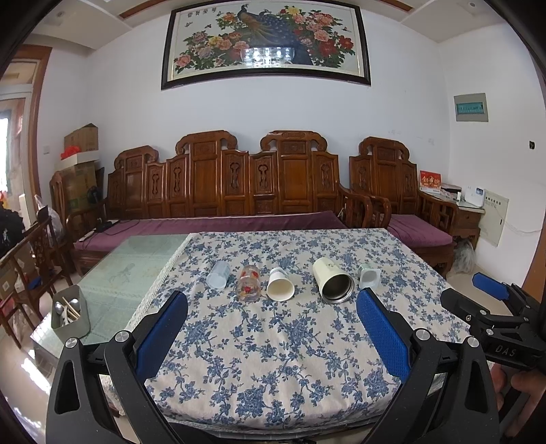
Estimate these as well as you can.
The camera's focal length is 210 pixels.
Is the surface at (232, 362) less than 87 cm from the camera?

Yes.

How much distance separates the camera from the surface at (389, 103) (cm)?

141.4 cm.

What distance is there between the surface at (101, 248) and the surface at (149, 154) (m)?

0.911 m.

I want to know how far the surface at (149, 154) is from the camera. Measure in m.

1.527 m.

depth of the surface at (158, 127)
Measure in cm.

148.0 cm.

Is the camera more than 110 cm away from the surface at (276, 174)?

Yes.

